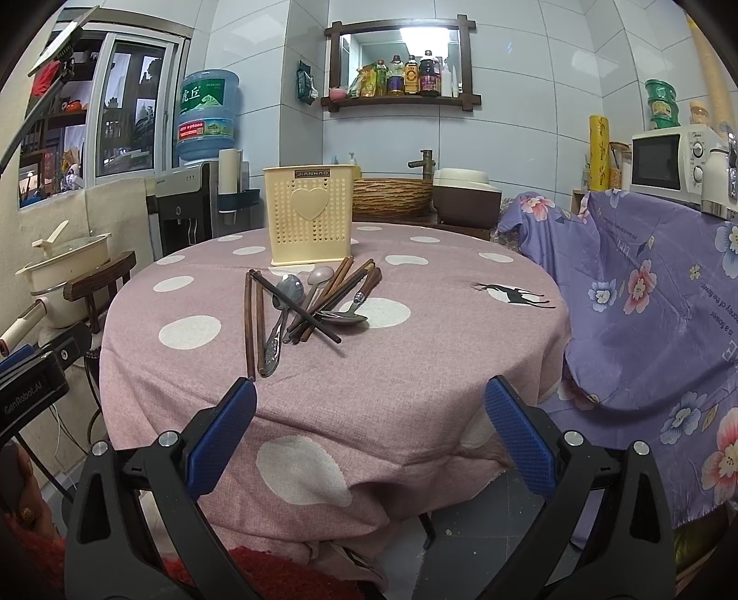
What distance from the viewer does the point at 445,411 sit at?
0.167 metres

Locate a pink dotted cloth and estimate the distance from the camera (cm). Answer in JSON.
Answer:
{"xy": [415, 350], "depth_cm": 22.0}

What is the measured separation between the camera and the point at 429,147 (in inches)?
46.64

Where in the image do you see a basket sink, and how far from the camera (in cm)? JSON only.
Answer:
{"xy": [392, 199], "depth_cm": 92.9}

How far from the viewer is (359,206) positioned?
3.210ft

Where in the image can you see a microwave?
(668, 157)

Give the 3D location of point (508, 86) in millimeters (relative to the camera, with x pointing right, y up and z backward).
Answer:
(656, 1005, -949)

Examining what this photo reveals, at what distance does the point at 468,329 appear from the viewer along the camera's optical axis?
0.250 m

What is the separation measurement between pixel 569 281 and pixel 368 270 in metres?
0.702

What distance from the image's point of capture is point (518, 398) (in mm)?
88

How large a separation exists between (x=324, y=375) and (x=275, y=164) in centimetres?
106.3

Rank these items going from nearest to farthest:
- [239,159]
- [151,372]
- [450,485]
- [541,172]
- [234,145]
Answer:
1. [151,372]
2. [450,485]
3. [239,159]
4. [234,145]
5. [541,172]

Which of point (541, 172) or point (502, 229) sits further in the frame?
point (541, 172)

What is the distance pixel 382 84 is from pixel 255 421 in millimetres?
1407

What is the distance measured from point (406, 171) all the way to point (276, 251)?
1039 mm

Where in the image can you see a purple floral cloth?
(645, 295)

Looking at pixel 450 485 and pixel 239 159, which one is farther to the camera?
pixel 239 159

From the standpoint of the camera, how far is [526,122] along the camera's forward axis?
100.0 cm

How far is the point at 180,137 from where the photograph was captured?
78.7cm

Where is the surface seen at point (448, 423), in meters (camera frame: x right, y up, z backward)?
(0.051, -0.082, -0.168)

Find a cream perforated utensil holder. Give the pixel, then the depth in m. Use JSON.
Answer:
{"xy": [309, 221], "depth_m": 0.419}

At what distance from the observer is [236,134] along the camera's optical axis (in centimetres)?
98.6
